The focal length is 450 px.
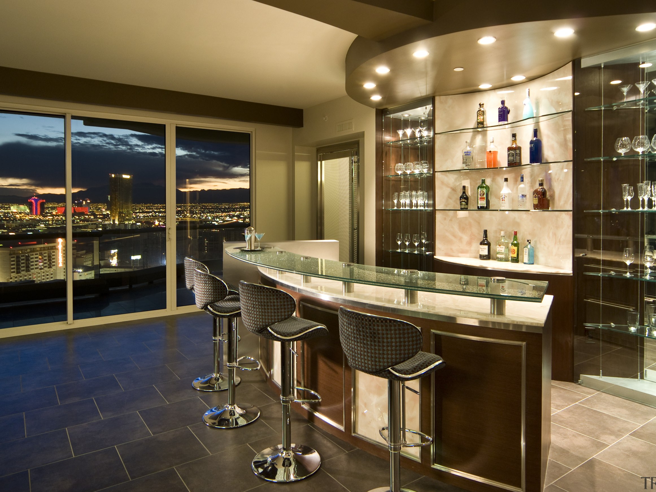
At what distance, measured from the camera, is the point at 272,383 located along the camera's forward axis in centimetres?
373

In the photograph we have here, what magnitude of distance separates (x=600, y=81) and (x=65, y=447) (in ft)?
15.6

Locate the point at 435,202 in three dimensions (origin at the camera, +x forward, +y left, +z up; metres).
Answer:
(4.96, -1.20, 0.48)

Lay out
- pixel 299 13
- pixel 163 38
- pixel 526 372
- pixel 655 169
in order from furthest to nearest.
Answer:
1. pixel 163 38
2. pixel 655 169
3. pixel 299 13
4. pixel 526 372

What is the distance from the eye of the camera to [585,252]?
373cm

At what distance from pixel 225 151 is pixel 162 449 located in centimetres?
498

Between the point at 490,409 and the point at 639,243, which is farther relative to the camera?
the point at 639,243

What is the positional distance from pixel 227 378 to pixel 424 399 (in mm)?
2056

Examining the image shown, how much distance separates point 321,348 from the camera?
302 centimetres

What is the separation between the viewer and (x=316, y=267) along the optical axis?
9.64 feet

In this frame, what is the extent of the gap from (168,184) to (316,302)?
4.30m

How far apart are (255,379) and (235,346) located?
567 mm

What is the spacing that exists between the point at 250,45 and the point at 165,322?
3753mm

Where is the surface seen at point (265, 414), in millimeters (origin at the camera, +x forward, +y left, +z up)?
(3296, 461, -1239)

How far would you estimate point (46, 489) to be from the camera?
2.44 m

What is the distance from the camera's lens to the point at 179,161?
21.6 ft

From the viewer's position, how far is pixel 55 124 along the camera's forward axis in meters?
5.70

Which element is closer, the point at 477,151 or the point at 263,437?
the point at 263,437

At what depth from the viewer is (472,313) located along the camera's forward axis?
2303mm

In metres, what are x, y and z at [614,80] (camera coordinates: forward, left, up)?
(3.52, -2.30, 1.32)

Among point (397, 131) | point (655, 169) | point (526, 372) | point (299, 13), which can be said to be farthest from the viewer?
point (397, 131)

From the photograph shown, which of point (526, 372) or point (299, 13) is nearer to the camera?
point (526, 372)

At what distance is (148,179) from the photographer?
6.40m
